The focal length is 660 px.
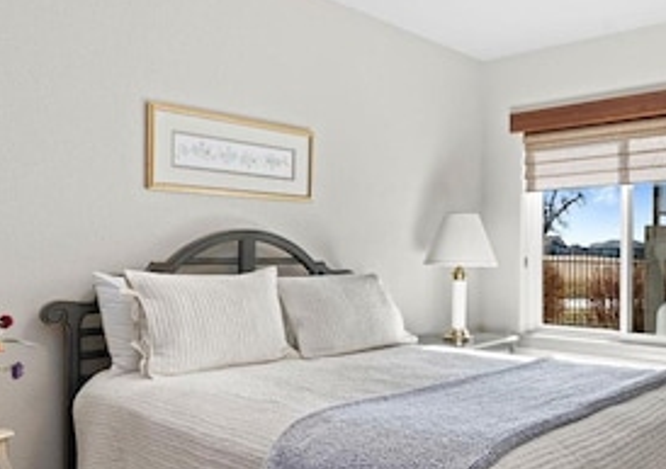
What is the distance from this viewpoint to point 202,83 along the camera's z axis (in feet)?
11.0

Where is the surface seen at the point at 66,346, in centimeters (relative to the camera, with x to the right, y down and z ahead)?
(-102, 46, 288)

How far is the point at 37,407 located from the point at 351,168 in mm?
2020

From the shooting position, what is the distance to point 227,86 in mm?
3449

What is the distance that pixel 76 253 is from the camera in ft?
9.80

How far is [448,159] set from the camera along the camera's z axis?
4582 mm

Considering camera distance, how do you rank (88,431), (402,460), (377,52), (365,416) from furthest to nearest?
1. (377,52)
2. (88,431)
3. (365,416)
4. (402,460)

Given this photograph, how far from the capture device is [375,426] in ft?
5.79

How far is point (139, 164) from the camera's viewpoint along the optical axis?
125 inches

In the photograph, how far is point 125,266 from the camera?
3.13 meters

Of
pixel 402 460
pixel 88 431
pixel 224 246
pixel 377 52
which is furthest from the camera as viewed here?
pixel 377 52

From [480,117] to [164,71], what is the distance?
7.97 ft

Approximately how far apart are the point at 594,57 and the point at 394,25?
4.28 feet

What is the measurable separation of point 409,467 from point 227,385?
1.10 metres

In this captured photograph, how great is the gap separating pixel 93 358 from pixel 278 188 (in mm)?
1238

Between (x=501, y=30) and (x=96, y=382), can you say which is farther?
(x=501, y=30)

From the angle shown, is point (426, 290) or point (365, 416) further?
point (426, 290)

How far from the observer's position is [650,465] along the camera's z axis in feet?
5.84

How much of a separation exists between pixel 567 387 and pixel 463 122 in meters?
2.90

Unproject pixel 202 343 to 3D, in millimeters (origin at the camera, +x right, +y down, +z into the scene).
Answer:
(-487, 444, 2760)

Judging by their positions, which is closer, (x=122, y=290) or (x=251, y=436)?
(x=251, y=436)

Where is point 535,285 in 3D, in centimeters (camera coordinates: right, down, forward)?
(149, 37, 461)

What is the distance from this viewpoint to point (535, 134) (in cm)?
451
